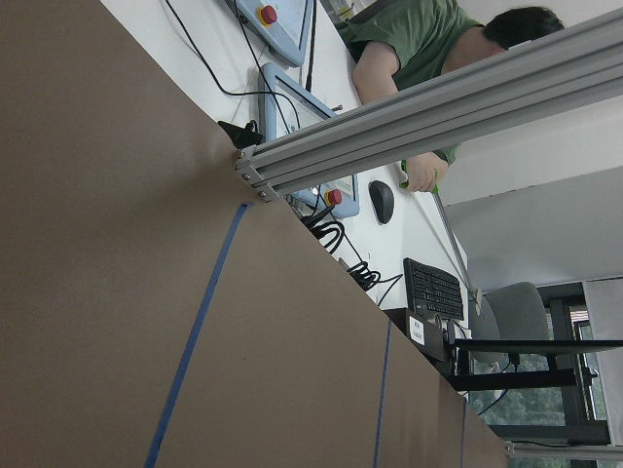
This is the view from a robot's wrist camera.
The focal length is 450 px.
please estimate depth for the spot at (398, 17)
Options: 113.3 centimetres | 61.7 centimetres | 208.0 centimetres | 382.1 centimetres
=> 113.3 centimetres
The spot at (541, 50) or the spot at (335, 330): which one is farther away from the camera?
Options: the spot at (541, 50) | the spot at (335, 330)
=> the spot at (335, 330)
Estimate how far from the lens the spot at (449, 263) is.
Options: 445.4 centimetres | 152.9 centimetres | 260.9 centimetres
=> 152.9 centimetres
